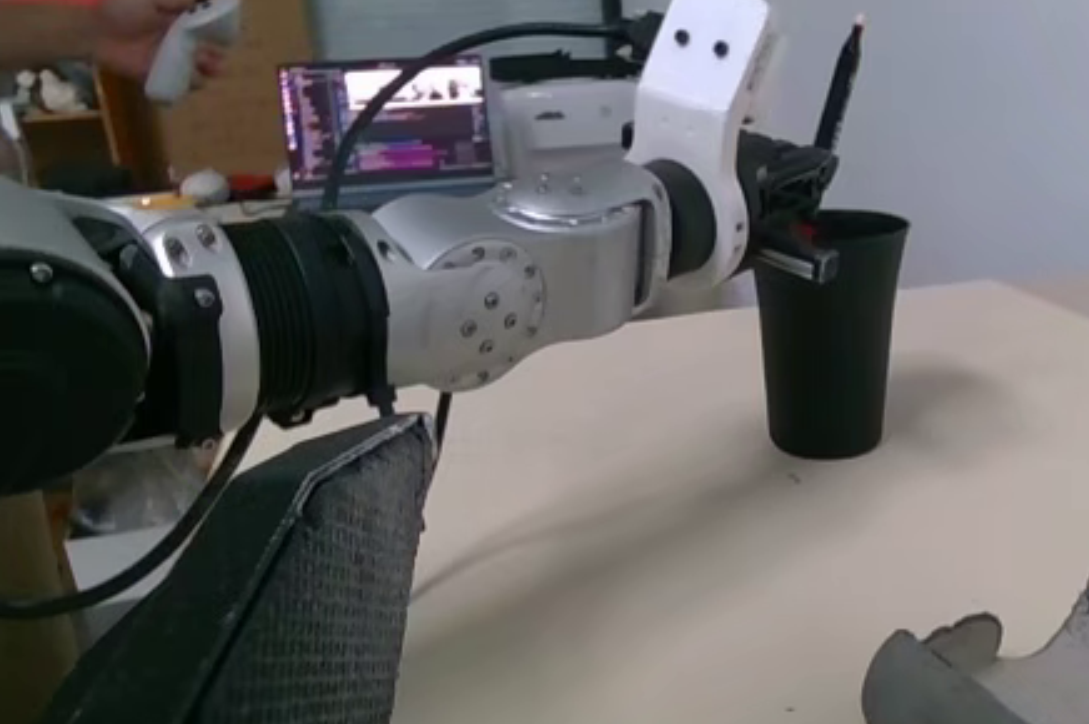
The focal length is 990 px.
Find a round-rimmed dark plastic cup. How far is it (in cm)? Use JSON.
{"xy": [827, 333], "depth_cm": 46.5}
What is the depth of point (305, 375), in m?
0.29
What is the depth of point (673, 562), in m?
0.40
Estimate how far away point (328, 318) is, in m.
0.29
